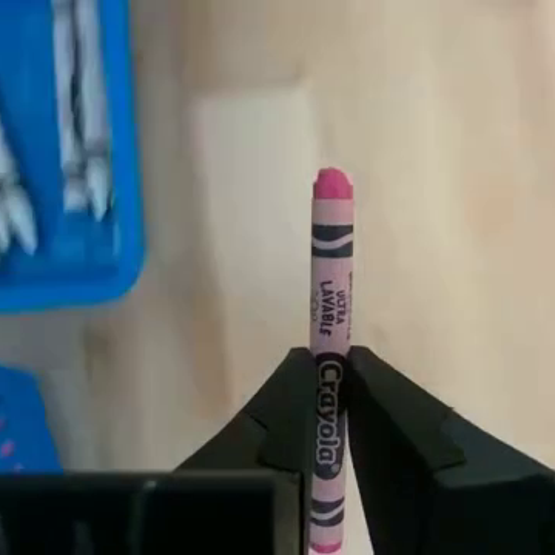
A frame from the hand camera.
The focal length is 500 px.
Query: Where along the depth axis is the pink crayon at pixel [329, 293], counting from the camera? A rough figure will do.
Result: Approximately 97 millimeters.
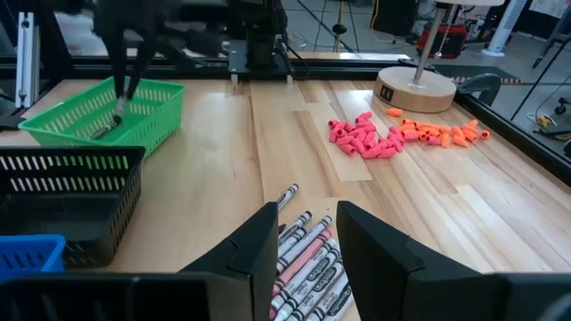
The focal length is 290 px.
Query: Where along the depth axis is the green tray at pixel [62, 126], counting from the camera? A rough figure will do.
Result: Approximately 334 millimeters.
